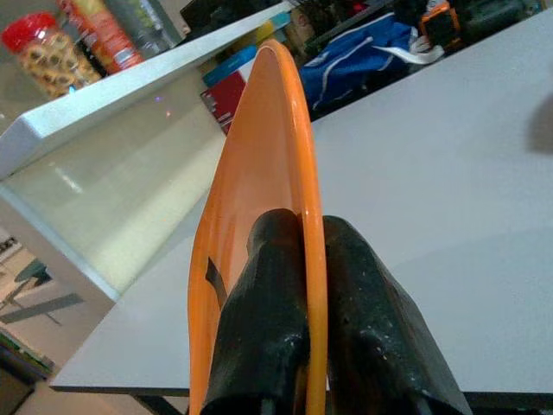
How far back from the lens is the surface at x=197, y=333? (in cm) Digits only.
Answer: 22.7
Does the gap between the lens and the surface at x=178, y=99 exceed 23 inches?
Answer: yes
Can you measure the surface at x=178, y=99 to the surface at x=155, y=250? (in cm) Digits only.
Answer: 41.2
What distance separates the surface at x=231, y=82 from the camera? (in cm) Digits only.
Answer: 94.3
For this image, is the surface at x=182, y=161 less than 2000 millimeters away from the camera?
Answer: yes
